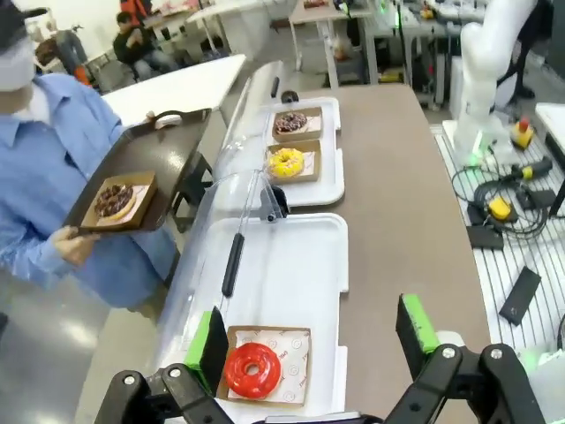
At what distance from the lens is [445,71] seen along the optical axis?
6.812 feet

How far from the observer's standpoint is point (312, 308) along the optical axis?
54.3cm

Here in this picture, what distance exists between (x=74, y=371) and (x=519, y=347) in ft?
6.78

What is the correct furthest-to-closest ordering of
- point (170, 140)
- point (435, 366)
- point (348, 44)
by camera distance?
point (348, 44)
point (170, 140)
point (435, 366)

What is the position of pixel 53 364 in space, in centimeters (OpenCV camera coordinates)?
(-143.3, 93.2, 149.3)

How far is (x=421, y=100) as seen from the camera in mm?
2268

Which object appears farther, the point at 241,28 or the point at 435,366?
the point at 241,28

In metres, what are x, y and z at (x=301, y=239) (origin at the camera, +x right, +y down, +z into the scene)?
(0.041, 0.048, 0.646)

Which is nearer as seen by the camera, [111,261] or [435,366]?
[435,366]

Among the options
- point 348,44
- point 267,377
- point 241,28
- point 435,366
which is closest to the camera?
point 435,366

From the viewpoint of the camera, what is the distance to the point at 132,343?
1.53 meters

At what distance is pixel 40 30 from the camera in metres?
2.50

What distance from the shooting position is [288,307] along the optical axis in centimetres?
55.3

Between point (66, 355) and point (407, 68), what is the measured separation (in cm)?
304.7

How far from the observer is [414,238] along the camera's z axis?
0.60m

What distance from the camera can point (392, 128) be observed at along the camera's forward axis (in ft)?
2.74

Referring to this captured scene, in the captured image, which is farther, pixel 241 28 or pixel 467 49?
pixel 241 28

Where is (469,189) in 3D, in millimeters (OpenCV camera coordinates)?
(550, -78, 825)

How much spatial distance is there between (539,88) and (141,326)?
3.96 meters

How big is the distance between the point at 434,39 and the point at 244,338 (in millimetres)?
2394

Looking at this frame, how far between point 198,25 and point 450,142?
358.4 centimetres

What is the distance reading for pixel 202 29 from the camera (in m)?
3.38

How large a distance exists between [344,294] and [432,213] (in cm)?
26.3
